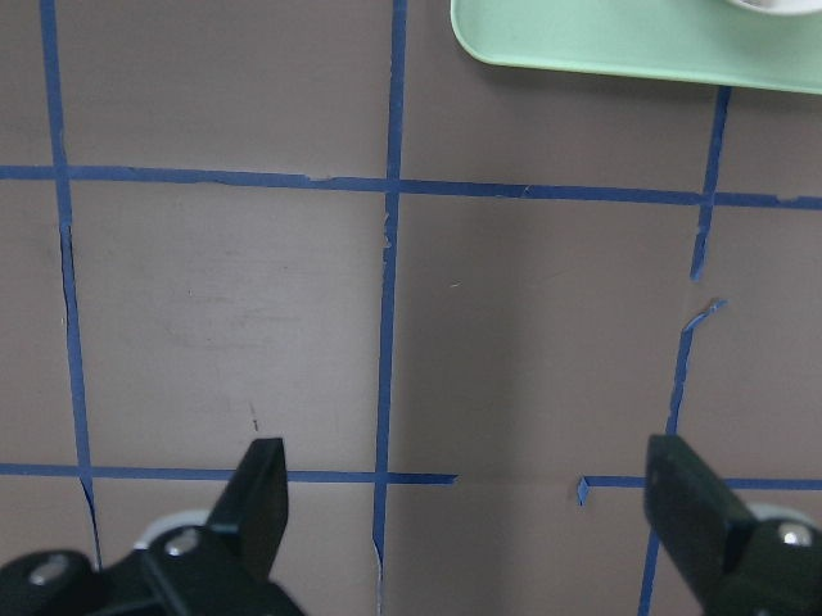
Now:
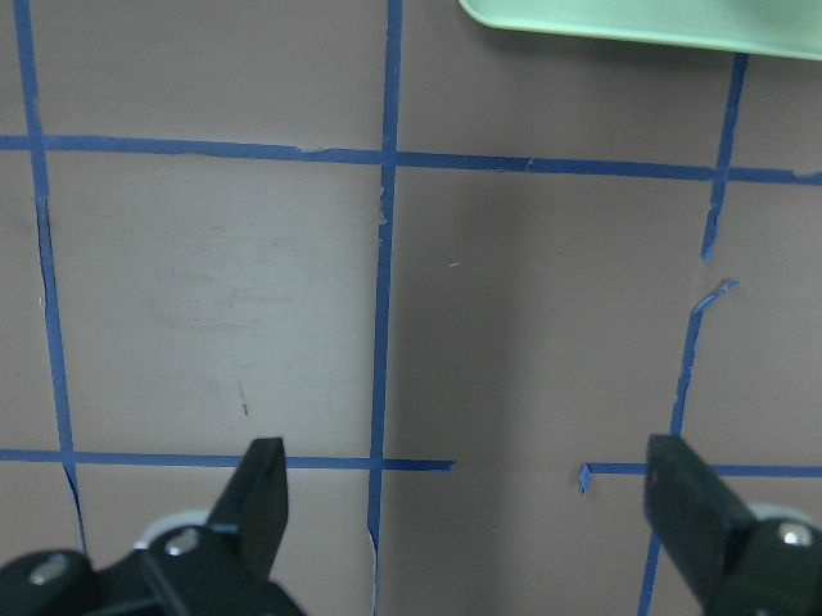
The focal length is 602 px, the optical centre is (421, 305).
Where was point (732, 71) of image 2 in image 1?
[716, 103]
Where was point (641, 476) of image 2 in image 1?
[638, 488]
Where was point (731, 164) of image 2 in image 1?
[717, 190]
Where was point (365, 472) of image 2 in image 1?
[370, 486]
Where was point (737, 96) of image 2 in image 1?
[722, 126]
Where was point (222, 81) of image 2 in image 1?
[237, 115]
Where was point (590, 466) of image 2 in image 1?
[587, 479]
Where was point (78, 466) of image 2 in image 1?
[95, 480]
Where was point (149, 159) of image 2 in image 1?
[167, 188]
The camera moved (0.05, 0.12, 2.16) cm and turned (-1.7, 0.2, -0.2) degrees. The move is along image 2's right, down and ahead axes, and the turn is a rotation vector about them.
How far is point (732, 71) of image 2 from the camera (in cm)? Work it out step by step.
Match in image 1: (716, 103)
Lens distortion: small
With the camera's turn undone = (716, 103) rotated by (1.7, -0.2, 0.2) degrees = (717, 84)
Parallax in x = 717 - 732 = -15 px
Pixels from centre = 717 - 421 = 296 px
Depth = (focal length * move right - pixels from centre * move ahead) / parallax = (602 * 0.05 - 296 * 2.16) / (-15) = (30.1 - 639.36) / (-15) = -609.26 / (-15) = 40.6 cm
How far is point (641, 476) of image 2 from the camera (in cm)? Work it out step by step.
Match in image 1: (638, 488)
Lens distortion: small
With the camera's turn undone = (638, 488) rotated by (1.7, -0.2, 0.2) degrees = (633, 469)
Parallax in x = 633 - 641 = -8 px, too small to triangulate
Depth by eye ~ 49.3 cm
